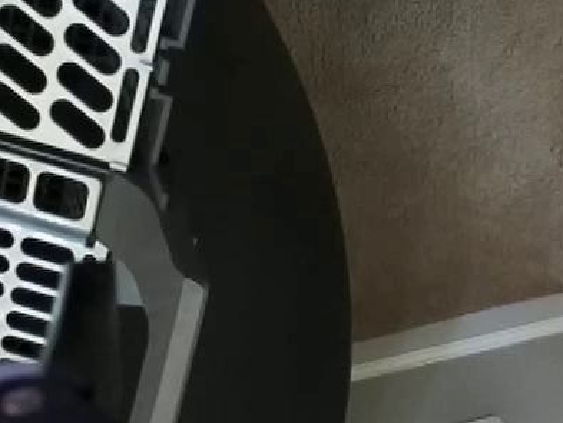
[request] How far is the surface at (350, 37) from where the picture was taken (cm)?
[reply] Around 139.8cm.
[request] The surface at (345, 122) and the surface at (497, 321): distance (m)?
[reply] Around 0.410m, point to point.
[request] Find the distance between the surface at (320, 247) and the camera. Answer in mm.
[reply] Approximately 637mm.
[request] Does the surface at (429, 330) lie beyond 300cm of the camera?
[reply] No
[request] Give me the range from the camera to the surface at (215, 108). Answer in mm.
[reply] Approximately 582mm.
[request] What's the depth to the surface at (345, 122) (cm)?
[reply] It's 144.6cm away.
